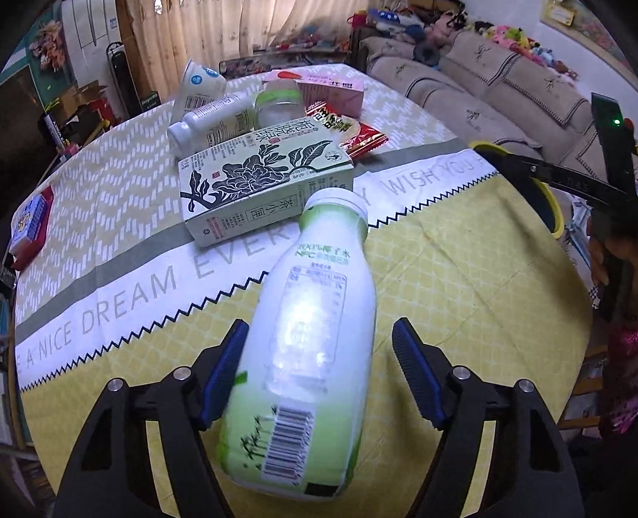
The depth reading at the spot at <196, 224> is 13.7 centimeters.
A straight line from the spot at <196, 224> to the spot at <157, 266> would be 4.6 centimeters long.
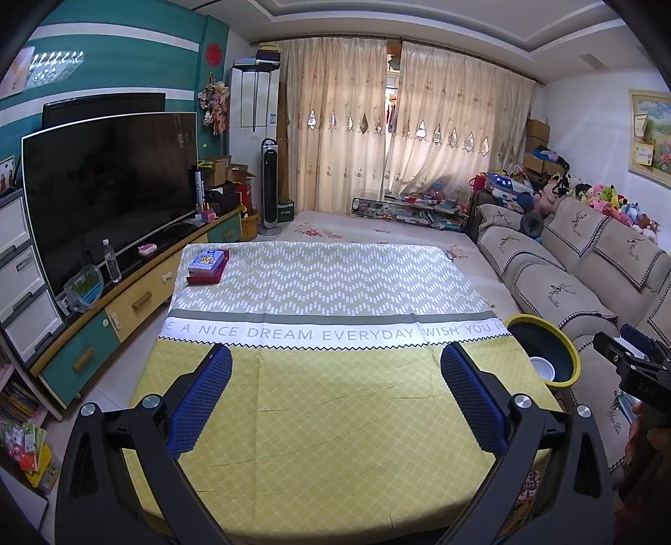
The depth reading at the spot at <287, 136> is 262.9 centimeters.
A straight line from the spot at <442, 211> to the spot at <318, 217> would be 129.7 centimeters long.
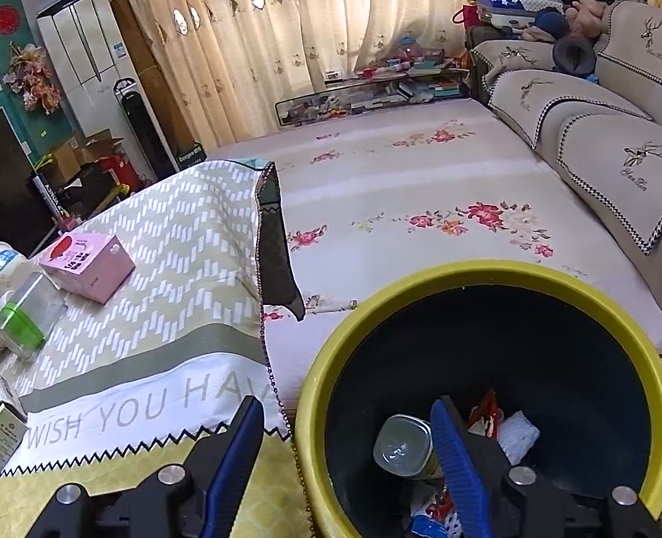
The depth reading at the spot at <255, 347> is 21.0 centimeters.
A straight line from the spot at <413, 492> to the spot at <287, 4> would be 277.7 centimeters long.
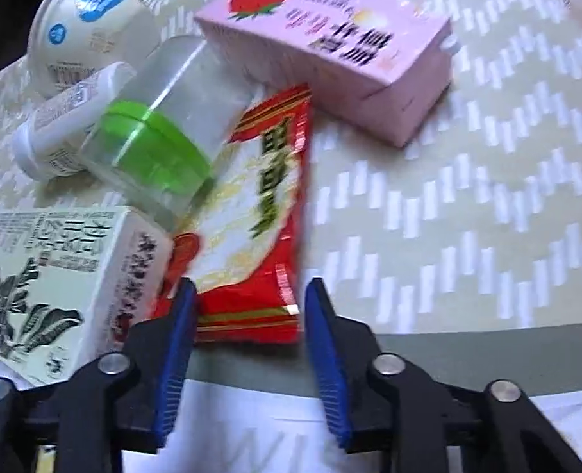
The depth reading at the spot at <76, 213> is 13.3 centimeters.
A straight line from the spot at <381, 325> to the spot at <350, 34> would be 10.5 centimeters long.
